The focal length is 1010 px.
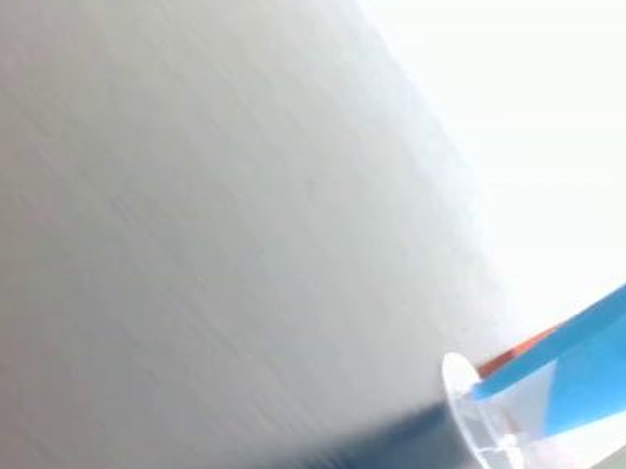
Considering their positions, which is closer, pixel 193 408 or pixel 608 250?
pixel 193 408

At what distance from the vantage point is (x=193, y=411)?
18.9 cm

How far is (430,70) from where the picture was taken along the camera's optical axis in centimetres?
62.6

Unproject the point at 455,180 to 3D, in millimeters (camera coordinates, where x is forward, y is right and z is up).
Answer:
(574, 81, 31)

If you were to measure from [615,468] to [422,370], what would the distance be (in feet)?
0.44

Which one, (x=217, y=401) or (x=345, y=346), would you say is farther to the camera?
(x=345, y=346)

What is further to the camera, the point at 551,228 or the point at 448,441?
the point at 551,228

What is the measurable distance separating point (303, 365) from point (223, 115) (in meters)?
0.08

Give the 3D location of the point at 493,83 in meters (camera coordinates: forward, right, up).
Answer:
(0.626, 0.113, 0.094)

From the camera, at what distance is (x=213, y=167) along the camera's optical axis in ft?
0.85

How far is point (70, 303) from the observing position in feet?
0.57

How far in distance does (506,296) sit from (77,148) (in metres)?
0.35

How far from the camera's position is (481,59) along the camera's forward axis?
619 mm

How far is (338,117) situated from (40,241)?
24.3 centimetres

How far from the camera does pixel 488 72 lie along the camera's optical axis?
623mm

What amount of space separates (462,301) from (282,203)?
0.515 ft

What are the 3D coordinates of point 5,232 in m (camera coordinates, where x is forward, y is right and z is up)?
(0.168, -0.049, 0.000)

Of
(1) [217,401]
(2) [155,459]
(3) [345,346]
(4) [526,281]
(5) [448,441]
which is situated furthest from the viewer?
(4) [526,281]

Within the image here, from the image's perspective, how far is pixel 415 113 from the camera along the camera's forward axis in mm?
575

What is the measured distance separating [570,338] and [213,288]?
15.1 centimetres

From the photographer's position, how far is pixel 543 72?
0.62 meters

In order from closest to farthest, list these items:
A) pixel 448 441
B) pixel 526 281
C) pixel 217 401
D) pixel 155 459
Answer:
pixel 155 459, pixel 217 401, pixel 448 441, pixel 526 281

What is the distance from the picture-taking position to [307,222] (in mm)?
302
